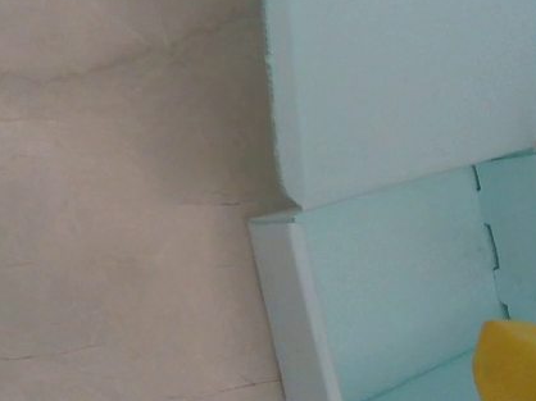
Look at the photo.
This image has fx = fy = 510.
The paper box at column 443, row 35 sideways from the fingers: how far? Use a full sentence.
Relative to the jaws, the side-to-side position of the paper box at column 443, row 35 is 9.2 cm to the right.
How far is it, along the gripper's heading, from the fingertips to the paper box at column 443, row 35? Use a full sentence.
The along-axis distance from the fingertips to the paper box at column 443, row 35 works out to 13.9 cm.
up or down in the cam view to aim at the paper box at column 443, row 35
Use a full sentence.
Judging by the wrist camera, the tool tip reaches alignment with the paper box at column 443, row 35 by moving up.
